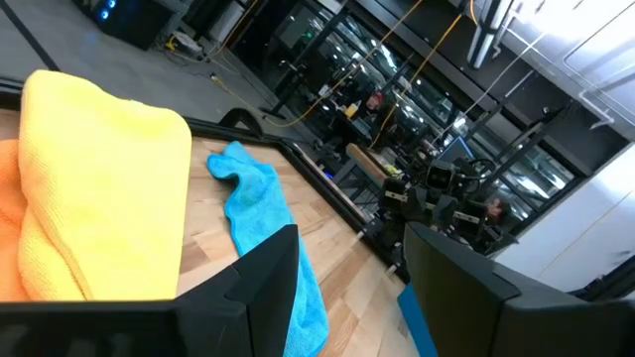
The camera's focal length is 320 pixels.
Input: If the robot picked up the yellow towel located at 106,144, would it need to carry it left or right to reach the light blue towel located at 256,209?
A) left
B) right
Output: B
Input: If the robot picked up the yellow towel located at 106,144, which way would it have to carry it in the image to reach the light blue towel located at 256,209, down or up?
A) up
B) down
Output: B
